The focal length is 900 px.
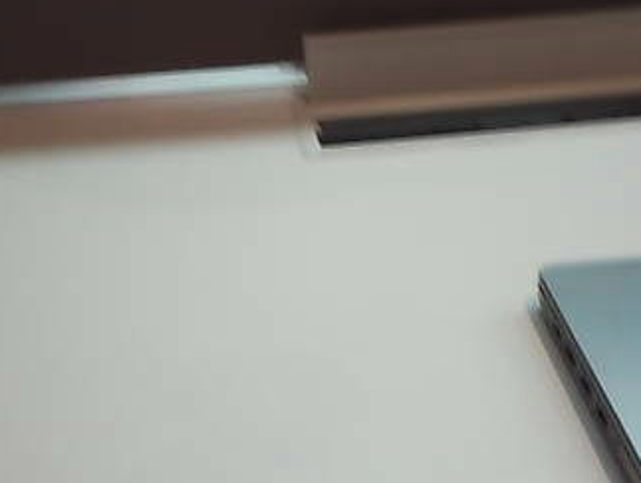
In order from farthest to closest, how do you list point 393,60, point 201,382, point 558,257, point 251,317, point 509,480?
1. point 393,60
2. point 558,257
3. point 251,317
4. point 201,382
5. point 509,480

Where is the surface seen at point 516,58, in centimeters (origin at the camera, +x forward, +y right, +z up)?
(73.9, 16.1, 15.0)

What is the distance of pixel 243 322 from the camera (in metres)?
0.47

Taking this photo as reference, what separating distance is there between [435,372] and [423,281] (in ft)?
0.27

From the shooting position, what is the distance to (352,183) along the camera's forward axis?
1.998 ft

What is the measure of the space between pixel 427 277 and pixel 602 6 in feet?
1.24

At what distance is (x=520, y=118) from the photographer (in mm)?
694

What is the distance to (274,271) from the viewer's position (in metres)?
0.52

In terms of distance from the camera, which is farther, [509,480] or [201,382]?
[201,382]

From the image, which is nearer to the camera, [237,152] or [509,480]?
[509,480]

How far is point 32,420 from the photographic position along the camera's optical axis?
0.41 m

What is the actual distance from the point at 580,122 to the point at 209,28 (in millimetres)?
303

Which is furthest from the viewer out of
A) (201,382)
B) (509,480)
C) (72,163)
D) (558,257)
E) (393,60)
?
(393,60)

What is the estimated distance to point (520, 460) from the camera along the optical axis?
0.38 meters

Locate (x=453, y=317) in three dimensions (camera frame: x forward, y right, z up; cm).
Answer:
(46.8, 6.9, -3.9)

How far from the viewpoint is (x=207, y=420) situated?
408 millimetres

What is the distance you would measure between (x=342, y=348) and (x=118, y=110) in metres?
0.38

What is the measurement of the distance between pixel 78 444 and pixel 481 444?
0.18 meters

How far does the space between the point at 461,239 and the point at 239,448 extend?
0.688 ft

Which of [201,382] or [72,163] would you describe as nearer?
[201,382]

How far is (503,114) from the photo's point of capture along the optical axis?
70.4cm

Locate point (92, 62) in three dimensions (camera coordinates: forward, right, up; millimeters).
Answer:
(740, -187, 147)

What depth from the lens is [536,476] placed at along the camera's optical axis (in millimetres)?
370
